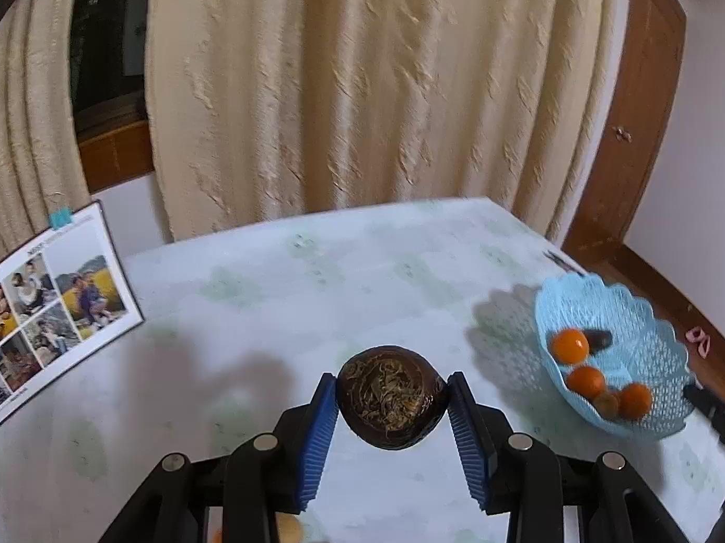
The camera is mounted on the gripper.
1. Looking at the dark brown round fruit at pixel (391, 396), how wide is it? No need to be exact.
4 cm
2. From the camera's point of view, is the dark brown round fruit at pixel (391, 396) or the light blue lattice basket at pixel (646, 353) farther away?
the light blue lattice basket
